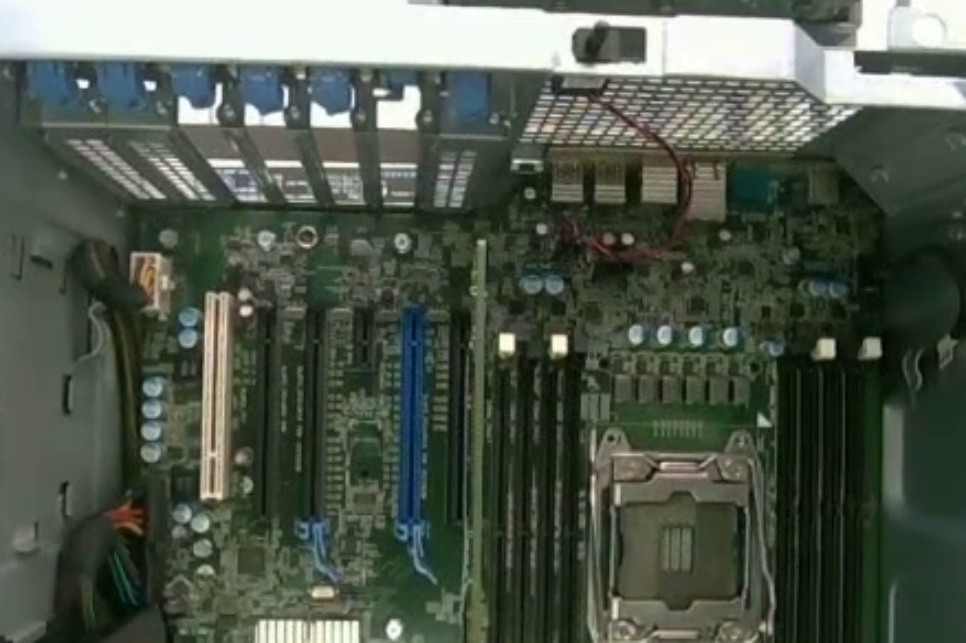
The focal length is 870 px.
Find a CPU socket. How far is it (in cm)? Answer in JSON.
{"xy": [678, 567], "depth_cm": 37.1}
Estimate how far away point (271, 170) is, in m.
0.317
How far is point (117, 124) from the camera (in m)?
0.264
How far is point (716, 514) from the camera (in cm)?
37.2
